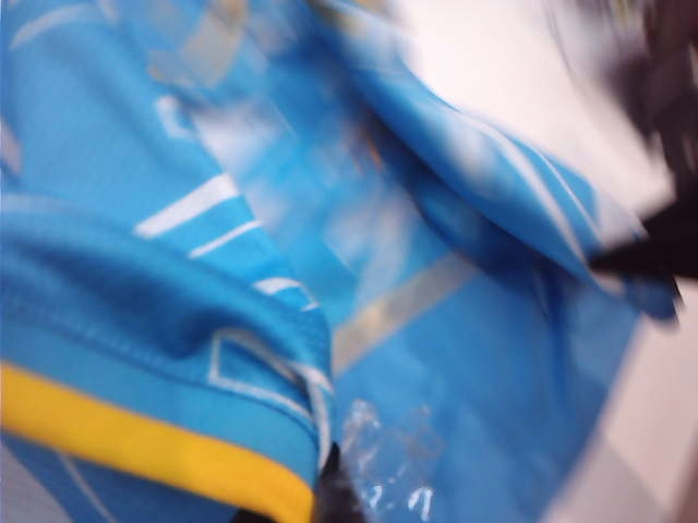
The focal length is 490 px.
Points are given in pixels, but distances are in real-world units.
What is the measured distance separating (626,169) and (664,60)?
14.4cm

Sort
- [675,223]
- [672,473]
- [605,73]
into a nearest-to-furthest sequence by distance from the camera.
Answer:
[675,223] → [672,473] → [605,73]

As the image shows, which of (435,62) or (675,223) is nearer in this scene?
(675,223)

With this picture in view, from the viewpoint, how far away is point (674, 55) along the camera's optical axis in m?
0.56

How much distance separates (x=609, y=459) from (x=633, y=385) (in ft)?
0.24

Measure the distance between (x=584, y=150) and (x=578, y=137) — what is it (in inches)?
0.64

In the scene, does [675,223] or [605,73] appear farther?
[605,73]

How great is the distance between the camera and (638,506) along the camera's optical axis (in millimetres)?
320

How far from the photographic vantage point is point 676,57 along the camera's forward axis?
1.841ft

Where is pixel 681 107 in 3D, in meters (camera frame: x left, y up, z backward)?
(-0.381, 0.184, -0.586)

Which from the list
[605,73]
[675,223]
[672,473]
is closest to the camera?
[675,223]

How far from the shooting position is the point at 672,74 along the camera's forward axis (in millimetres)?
570

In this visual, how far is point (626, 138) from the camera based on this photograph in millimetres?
561

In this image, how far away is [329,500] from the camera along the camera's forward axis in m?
0.08

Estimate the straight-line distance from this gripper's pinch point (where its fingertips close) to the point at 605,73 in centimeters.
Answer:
66.7

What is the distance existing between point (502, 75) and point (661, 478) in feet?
1.18

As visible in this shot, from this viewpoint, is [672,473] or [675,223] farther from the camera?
[672,473]

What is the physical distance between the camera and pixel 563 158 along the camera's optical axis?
464 millimetres

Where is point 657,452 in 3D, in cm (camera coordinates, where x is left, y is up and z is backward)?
(-21.2, -13.5, -35.3)

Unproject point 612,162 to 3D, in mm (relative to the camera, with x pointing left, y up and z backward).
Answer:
(-263, 104, -516)

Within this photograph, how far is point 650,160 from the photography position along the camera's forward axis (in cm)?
57.1

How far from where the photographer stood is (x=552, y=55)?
556 millimetres

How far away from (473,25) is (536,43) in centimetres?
10.0

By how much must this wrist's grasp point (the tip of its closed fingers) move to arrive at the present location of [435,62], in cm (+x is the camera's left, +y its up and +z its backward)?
(-7.5, 20.7, -32.4)

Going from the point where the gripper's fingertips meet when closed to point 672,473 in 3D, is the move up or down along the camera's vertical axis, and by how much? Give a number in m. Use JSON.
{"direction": "down", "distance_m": 0.112}

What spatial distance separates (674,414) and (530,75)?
338 millimetres
